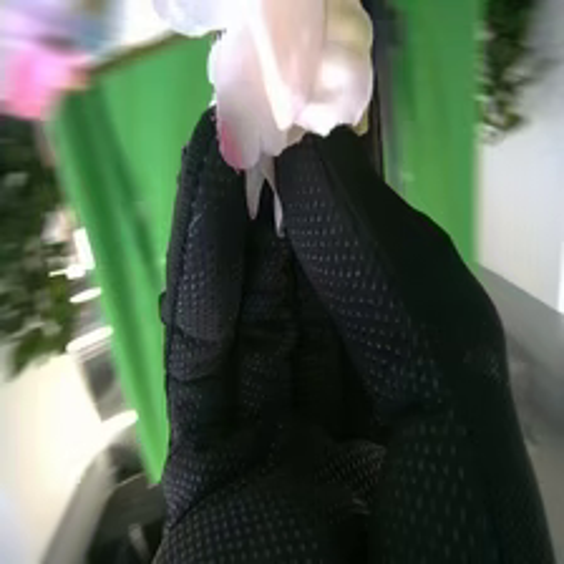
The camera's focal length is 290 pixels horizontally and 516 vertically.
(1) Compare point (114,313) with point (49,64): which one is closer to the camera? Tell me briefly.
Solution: Point (49,64) sits closer.
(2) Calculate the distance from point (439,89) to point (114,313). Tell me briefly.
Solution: They're about 1.56 m apart.
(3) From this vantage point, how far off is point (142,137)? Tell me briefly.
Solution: Roughly 1.15 m.
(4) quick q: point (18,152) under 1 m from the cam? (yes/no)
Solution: no
